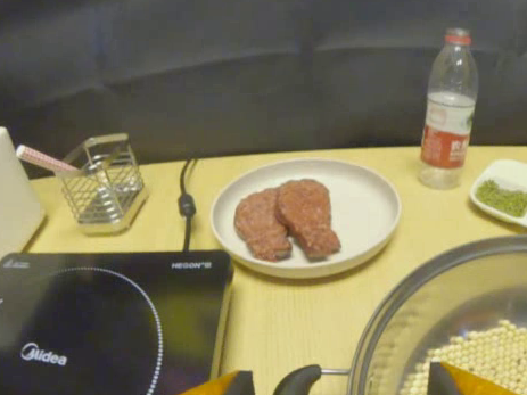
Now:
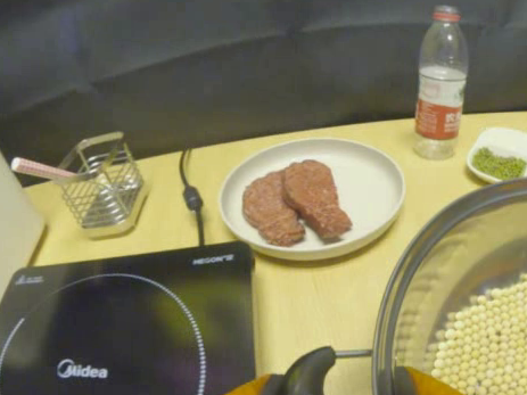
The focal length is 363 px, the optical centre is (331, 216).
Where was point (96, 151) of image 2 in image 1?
[100, 150]
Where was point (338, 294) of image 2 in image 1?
[316, 314]
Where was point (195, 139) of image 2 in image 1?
[200, 149]
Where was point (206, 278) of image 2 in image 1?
[184, 283]
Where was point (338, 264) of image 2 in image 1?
[321, 285]
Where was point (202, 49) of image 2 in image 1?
[216, 60]
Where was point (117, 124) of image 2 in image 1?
[125, 126]
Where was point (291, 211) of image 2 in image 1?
[281, 227]
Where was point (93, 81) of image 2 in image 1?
[109, 82]
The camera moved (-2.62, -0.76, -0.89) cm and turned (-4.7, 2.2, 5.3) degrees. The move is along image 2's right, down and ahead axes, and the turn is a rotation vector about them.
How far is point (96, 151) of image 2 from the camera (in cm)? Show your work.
Match in image 1: (100, 150)
Lens distortion: too large to triangulate
Depth: about 43.3 cm
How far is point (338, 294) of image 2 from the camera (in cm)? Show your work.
Match in image 1: (316, 314)
Lens distortion: too large to triangulate
Depth: about 34.6 cm
